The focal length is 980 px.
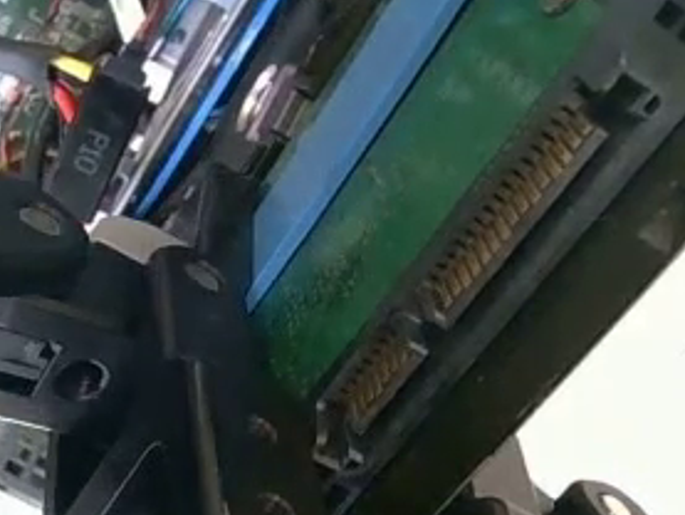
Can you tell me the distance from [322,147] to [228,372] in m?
0.045

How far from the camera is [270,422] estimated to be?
0.315 feet

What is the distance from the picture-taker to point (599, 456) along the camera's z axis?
0.421 metres

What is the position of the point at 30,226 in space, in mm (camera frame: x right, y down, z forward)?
(-34, -3, 106)

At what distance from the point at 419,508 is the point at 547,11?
0.185ft

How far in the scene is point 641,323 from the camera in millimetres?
392

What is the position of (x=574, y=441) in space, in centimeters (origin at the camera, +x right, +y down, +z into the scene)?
(9.7, 7.8, 41.8)

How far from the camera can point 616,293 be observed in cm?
10.1

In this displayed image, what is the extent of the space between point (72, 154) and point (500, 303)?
65 millimetres

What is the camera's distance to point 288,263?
131 mm

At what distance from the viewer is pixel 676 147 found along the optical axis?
95mm

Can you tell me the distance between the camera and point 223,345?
10.5 cm

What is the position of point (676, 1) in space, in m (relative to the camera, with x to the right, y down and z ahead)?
(0.030, -0.023, 0.093)

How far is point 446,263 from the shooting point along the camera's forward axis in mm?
108

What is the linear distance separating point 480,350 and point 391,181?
2.5 centimetres

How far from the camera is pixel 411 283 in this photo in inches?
4.34

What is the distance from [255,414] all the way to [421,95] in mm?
47

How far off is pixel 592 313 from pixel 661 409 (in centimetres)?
33.0
